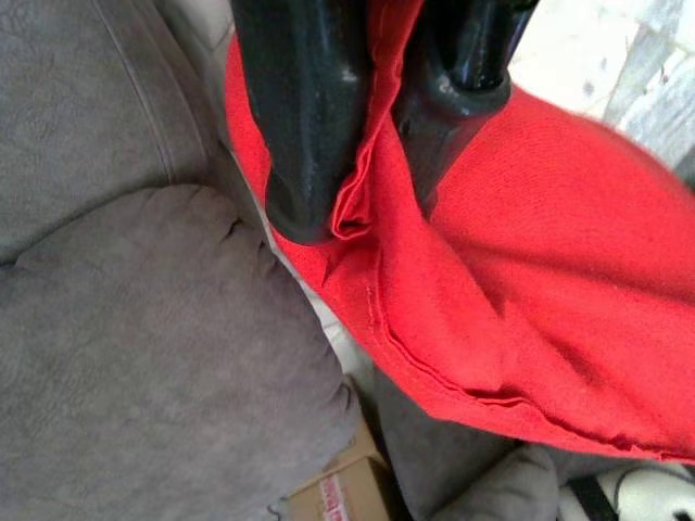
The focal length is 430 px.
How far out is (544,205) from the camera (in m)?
0.114

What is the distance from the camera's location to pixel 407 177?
0.206 ft

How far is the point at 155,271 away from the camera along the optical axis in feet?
0.864

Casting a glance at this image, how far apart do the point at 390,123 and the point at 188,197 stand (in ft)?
0.866

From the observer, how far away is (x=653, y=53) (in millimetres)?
858

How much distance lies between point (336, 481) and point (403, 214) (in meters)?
1.075

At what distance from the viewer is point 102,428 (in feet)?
0.858

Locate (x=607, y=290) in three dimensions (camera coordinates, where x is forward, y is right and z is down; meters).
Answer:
(0.110, 0.066, 0.008)

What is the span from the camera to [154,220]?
0.277 m

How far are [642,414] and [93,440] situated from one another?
289mm

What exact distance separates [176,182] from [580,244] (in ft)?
0.974

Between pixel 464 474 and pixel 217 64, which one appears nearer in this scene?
pixel 217 64

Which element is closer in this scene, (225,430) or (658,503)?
(225,430)

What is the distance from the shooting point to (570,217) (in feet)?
0.381

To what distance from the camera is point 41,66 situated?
9.88 inches

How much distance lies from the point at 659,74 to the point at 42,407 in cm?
115.2

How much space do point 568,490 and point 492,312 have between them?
3.649 ft

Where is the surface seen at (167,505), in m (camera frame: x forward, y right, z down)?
(0.295, -0.127, 0.170)

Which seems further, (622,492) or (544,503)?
(622,492)

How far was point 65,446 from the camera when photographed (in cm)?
26.1

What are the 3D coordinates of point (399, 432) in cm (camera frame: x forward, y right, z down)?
(86.2, 9.5, 34.8)

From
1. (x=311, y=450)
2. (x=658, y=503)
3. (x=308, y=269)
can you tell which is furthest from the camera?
(x=658, y=503)

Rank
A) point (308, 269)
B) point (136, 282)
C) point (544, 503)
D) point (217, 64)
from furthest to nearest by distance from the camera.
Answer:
point (544, 503)
point (217, 64)
point (136, 282)
point (308, 269)
